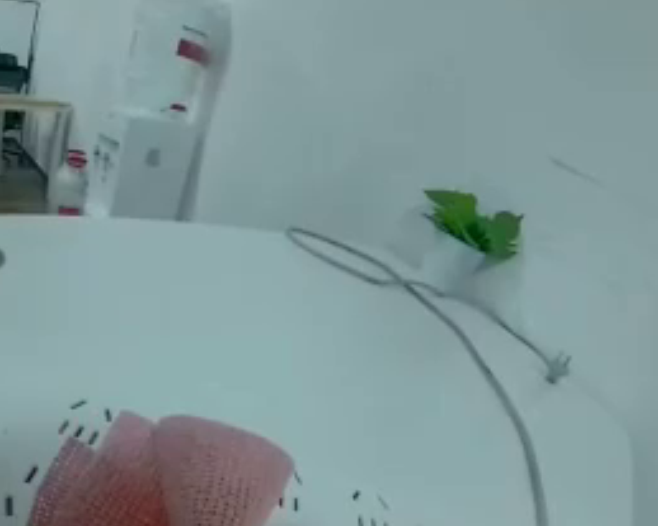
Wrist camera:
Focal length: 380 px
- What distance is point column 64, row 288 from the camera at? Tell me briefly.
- Estimated at 26 cm.
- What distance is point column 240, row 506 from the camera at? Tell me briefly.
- Estimated at 9 cm.
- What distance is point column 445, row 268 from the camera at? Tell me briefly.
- Estimated at 72 cm.
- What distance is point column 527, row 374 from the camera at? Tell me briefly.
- Estimated at 54 cm.
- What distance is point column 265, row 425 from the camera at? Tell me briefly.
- Estimated at 21 cm.
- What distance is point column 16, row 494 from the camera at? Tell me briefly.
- Estimated at 8 cm.
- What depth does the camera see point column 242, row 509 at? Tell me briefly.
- About 9 cm from the camera.
